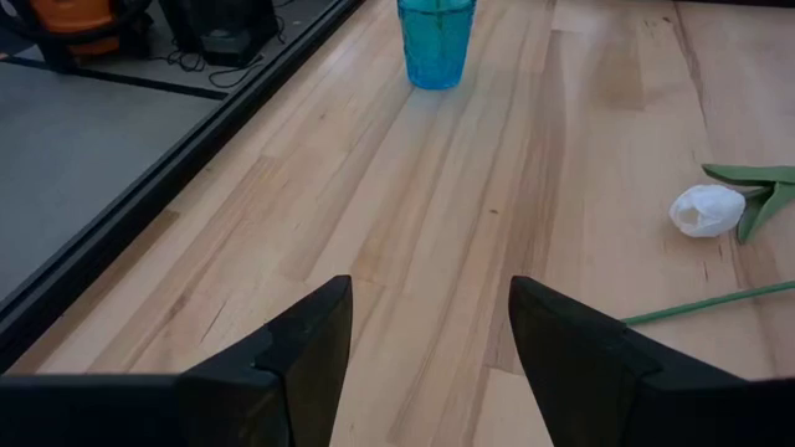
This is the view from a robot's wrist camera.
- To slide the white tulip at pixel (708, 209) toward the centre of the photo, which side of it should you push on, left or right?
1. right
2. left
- 1
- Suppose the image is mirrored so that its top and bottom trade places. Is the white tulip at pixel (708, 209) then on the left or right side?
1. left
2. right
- 2
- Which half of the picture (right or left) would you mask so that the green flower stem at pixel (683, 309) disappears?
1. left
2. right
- 2
